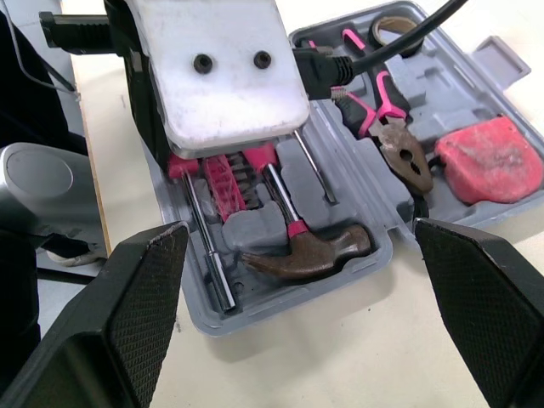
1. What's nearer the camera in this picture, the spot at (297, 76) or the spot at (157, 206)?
The spot at (297, 76)
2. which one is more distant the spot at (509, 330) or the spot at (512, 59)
The spot at (512, 59)
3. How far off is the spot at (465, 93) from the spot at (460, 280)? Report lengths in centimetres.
22.0 centimeters
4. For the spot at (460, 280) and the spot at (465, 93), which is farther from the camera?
The spot at (465, 93)
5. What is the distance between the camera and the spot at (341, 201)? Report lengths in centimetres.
20.7 centimeters
